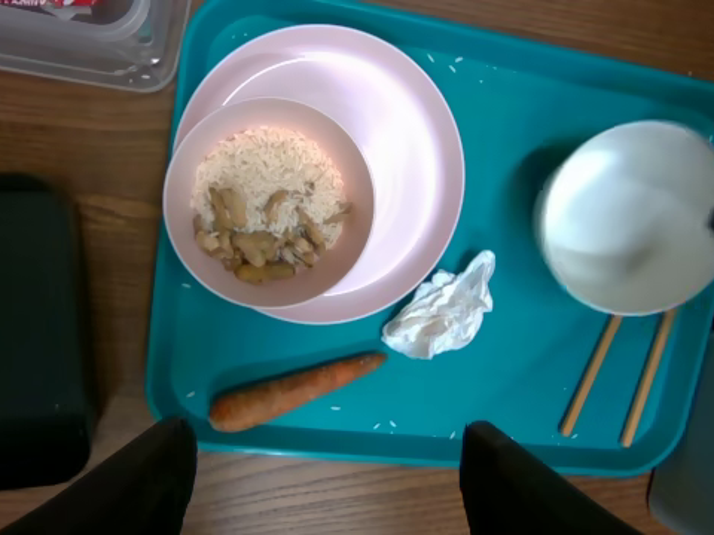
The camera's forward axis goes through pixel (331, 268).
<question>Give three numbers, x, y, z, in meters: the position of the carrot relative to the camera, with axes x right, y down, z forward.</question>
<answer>(-0.050, 0.090, 0.321)</answer>
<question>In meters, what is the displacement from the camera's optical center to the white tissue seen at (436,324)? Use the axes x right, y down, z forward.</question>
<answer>(0.072, 0.038, 0.329)</answer>
